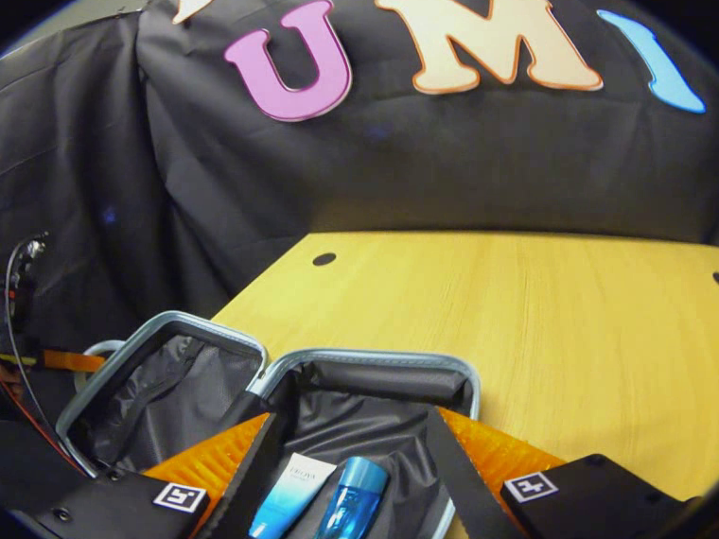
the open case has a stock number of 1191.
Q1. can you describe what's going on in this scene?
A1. a small open case with a dark lining sits on a table, with a white-and-blue tube and a shiny blue container inside it. two gripper fingers with orange parts reach in from the bottom of the view. behind the table hangs dark fabric with big colourful letters on it.

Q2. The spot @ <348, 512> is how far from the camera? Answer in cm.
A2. Roughly 18.3 centimeters.

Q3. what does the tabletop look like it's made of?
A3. it looks like it's made of wood or a wood-look board.

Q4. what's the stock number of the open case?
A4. it's 1191.

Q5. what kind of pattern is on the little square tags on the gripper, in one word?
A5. black-and-white

